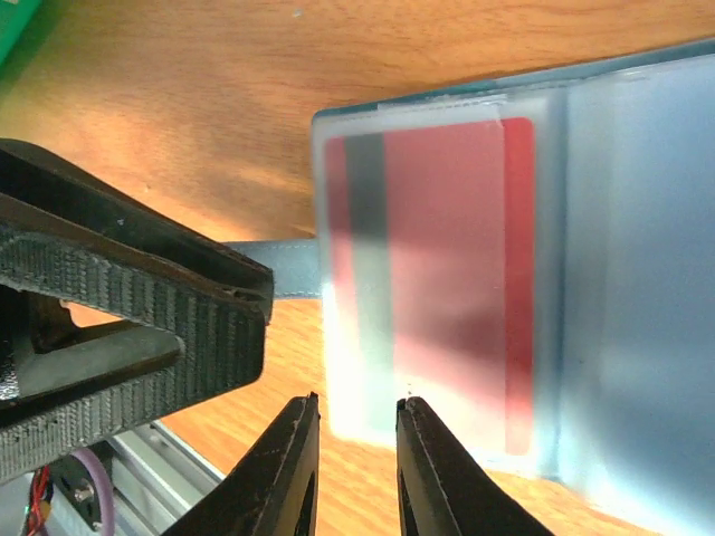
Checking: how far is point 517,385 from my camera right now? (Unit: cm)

11.1 centimetres

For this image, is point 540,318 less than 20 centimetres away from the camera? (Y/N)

Y

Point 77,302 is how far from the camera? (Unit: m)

0.071 metres

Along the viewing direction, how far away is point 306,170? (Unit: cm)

14.9 centimetres

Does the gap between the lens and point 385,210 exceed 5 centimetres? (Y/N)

Y

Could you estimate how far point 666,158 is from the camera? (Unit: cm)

8.5 centimetres

